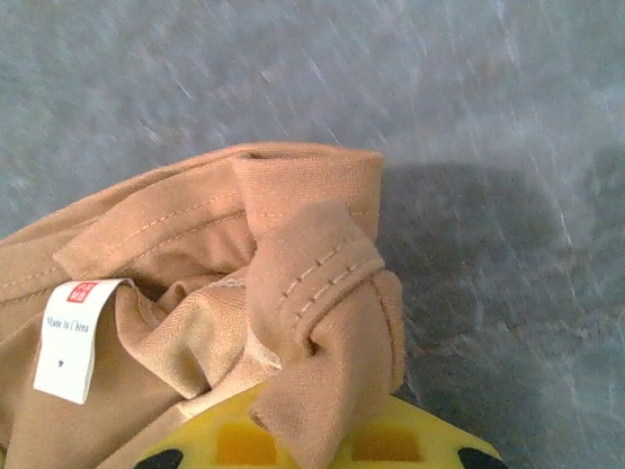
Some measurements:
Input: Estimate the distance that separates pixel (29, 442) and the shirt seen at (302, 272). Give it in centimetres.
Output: Approx. 10.7 cm
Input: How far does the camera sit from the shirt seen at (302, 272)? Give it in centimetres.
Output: Approx. 7.8 cm
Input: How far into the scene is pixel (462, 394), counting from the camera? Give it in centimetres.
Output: Approx. 15.3 cm
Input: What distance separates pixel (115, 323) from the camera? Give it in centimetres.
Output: Approx. 12.1 cm
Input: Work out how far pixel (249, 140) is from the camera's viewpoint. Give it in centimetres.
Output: Approx. 19.9 cm
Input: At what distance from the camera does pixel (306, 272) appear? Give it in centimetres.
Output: Approx. 7.8 cm
